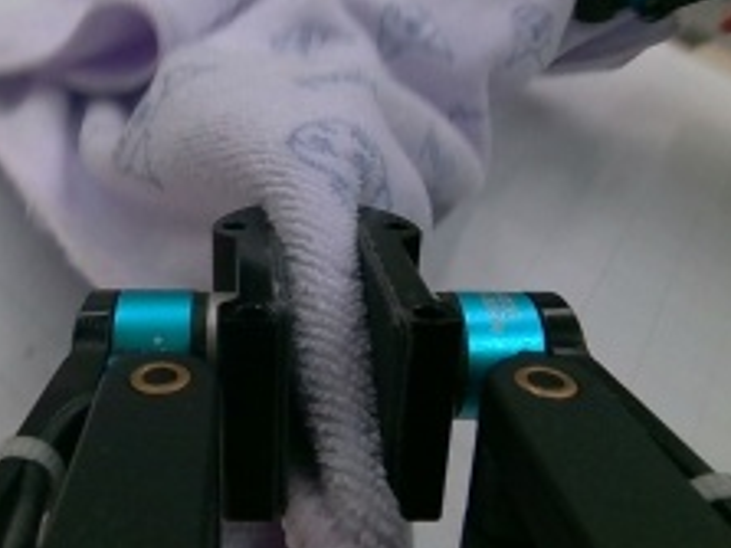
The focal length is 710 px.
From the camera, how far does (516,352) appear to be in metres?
0.084

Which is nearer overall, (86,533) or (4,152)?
(86,533)

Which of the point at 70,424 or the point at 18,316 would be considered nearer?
the point at 70,424

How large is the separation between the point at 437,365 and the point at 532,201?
10.03 inches

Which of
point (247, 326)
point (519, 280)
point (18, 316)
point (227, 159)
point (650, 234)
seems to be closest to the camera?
point (247, 326)

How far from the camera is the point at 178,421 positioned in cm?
6.4

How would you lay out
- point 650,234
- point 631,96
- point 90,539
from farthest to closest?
point 631,96, point 650,234, point 90,539

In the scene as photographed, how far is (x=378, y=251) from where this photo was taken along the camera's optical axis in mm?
96

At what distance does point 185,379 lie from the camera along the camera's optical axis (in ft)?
0.229

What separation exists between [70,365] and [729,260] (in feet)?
1.073

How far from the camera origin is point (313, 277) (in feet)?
0.317

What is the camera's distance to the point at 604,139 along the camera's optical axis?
0.385 metres

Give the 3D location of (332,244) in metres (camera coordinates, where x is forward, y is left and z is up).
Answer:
(0.101, 0.005, 0.004)

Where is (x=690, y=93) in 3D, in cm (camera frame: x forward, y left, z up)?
(46.2, -19.2, 11.0)

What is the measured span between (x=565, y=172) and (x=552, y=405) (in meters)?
0.294

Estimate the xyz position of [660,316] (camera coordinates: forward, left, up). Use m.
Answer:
(0.298, -0.111, -0.016)

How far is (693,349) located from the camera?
0.291m

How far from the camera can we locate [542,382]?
7.8cm

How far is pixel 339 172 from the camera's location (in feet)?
0.394

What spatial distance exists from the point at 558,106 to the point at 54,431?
1.208ft

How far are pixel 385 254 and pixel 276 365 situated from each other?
23 mm

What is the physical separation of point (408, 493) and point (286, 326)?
0.93 inches

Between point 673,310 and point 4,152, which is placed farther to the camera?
point 673,310
